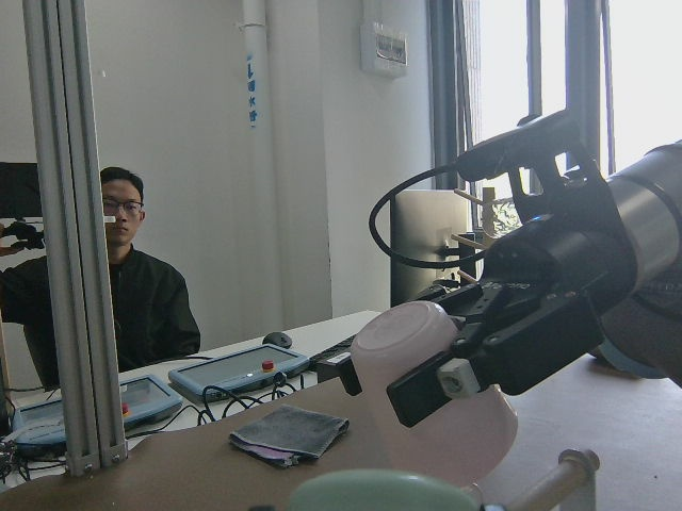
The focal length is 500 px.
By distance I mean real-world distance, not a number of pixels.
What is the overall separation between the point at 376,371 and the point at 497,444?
0.080 meters

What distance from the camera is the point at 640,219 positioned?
33.2cm

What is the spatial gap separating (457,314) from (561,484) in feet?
0.369

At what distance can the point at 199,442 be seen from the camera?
2.232 ft

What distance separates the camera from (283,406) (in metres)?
0.766

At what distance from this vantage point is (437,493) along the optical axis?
0.579ft

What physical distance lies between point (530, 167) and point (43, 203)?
0.521 m

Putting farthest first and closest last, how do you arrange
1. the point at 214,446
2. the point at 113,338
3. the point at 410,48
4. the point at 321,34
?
the point at 410,48
the point at 321,34
the point at 214,446
the point at 113,338

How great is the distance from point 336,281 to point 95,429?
6.152 ft

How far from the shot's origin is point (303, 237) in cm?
251.0

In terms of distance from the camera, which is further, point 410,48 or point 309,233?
point 410,48

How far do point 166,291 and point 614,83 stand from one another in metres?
2.371

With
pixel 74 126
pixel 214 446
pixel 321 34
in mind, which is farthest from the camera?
pixel 321 34

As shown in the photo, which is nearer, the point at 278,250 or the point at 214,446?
the point at 214,446

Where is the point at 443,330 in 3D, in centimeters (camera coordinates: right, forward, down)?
(5.6, 27.3, 4.0)

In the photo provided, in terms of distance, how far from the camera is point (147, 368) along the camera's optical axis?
131.6 cm

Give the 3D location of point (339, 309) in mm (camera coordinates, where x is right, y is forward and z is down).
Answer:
(-10, 2483, 255)

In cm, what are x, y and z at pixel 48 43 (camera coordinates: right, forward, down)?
(-32.8, 55.1, -24.1)

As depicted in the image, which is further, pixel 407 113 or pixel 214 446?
pixel 407 113

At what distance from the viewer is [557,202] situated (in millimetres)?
346

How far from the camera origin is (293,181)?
2522mm

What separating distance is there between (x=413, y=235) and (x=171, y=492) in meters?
0.724

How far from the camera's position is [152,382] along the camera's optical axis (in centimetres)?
114.2
